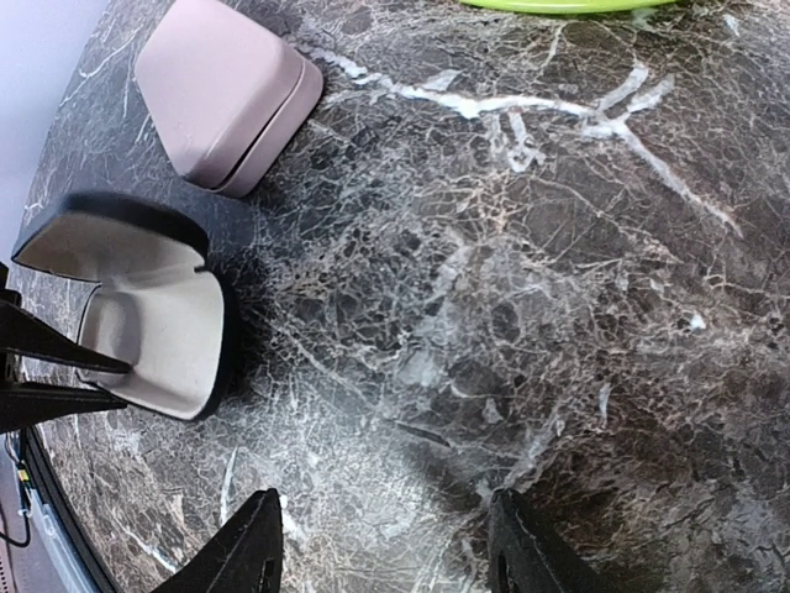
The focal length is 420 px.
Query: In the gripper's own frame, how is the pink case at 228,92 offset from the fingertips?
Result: Left by 60 millimeters, up by 97 millimeters and forward by 101 millimeters.
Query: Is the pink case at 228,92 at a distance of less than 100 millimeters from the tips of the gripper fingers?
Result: No.
